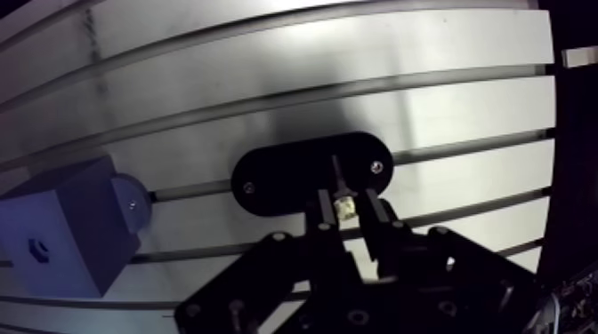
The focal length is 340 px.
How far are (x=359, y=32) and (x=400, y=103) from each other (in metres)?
0.05

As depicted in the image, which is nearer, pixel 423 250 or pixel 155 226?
pixel 423 250

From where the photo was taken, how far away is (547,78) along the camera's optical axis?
193 mm

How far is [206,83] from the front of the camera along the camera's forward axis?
0.21 meters

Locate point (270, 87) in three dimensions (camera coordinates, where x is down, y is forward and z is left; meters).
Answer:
(-0.051, 0.206, 0.009)

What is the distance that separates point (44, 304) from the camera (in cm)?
28.2

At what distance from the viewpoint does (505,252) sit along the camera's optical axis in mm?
245

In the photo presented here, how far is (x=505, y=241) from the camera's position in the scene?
23.7 centimetres

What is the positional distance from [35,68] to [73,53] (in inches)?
1.65

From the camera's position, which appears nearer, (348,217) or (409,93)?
(348,217)

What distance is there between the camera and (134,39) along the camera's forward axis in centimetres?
19.7

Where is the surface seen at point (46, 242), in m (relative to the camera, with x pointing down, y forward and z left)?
(0.045, 0.169, 0.148)

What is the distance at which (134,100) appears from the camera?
0.690 ft

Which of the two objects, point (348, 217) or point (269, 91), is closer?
point (348, 217)

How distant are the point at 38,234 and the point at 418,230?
0.26 meters

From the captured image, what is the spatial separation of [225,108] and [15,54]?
18.7 centimetres

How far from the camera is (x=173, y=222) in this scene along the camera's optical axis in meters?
0.24

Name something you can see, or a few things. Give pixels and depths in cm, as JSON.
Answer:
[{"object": "black oval holder", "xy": [294, 175], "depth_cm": 21.0}, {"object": "blue block", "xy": [61, 233], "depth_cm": 16.6}]
